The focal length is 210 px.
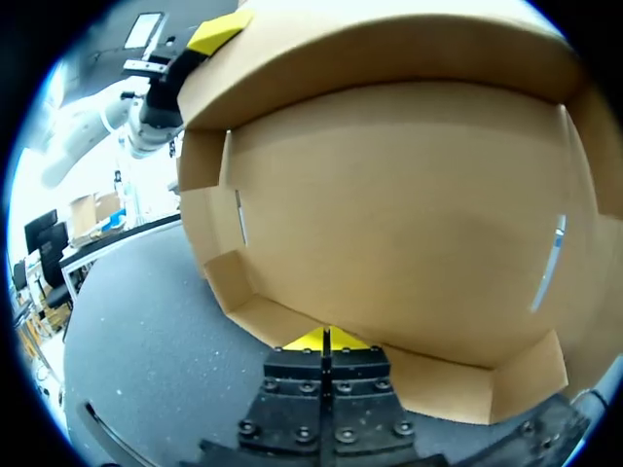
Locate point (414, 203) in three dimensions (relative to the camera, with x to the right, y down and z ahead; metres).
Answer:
(0.036, -0.019, 0.077)

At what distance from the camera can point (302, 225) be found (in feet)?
0.37

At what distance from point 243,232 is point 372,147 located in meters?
0.11

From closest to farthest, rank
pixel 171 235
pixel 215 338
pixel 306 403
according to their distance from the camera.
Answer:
pixel 306 403
pixel 215 338
pixel 171 235

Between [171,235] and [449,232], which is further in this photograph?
[171,235]

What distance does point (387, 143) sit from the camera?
73 mm

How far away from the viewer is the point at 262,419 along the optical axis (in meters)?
0.04

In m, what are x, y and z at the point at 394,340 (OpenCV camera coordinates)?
(0.041, 0.053, 0.106)

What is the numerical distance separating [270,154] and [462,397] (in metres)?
0.17

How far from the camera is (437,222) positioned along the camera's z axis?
74 millimetres

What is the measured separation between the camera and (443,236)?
74mm

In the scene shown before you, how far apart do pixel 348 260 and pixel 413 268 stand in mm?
34

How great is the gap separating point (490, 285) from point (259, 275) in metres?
0.15

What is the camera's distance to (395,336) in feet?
0.34

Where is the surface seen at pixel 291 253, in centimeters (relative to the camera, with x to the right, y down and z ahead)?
(-2.1, 0.3, 12.6)

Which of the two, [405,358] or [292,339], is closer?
[405,358]

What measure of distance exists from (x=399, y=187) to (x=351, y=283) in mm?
56

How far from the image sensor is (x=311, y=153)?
93mm

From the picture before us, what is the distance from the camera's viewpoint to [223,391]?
7.9 cm

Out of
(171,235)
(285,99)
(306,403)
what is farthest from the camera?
(171,235)

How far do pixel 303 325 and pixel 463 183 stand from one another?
0.413 ft

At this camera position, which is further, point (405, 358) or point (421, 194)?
point (405, 358)

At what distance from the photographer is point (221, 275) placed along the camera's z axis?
14.8cm
